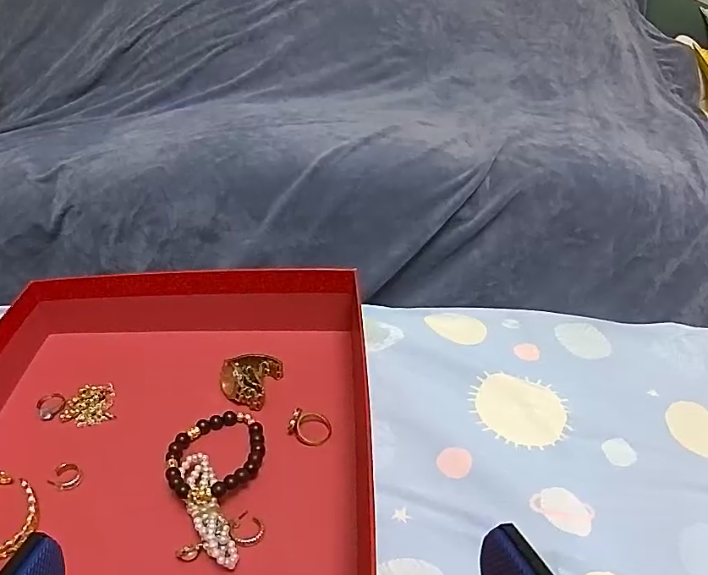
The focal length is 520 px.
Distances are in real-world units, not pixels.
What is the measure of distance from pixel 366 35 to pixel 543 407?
997 millimetres

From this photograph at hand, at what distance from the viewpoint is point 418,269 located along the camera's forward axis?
81.0 centimetres

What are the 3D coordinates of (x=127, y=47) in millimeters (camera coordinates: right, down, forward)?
(-496, -588, 1053)

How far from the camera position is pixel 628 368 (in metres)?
0.35

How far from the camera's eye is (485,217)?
79.7cm

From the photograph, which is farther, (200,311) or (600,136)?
(600,136)

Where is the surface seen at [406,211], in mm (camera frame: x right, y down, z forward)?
(81, -116, 789)

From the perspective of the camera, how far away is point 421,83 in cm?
106.3

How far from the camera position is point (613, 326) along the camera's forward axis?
39.8cm

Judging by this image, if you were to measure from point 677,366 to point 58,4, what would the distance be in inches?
61.24

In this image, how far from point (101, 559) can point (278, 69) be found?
3.439ft

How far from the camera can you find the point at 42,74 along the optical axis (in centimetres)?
112.6

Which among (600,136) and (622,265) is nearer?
(622,265)

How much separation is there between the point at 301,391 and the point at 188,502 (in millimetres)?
105

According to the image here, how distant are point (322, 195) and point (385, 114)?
0.25m

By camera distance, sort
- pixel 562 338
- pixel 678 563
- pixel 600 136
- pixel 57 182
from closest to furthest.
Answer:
pixel 678 563
pixel 562 338
pixel 57 182
pixel 600 136

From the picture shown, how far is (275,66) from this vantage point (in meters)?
1.06

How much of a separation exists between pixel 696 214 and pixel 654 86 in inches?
18.91

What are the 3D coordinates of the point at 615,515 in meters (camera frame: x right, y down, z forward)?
(0.150, 0.116, 0.242)

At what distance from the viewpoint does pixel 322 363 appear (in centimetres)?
33.4

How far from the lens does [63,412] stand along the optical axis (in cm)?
28.2

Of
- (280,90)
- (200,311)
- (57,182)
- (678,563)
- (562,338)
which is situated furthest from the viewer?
(280,90)

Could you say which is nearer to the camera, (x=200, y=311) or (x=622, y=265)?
(x=200, y=311)
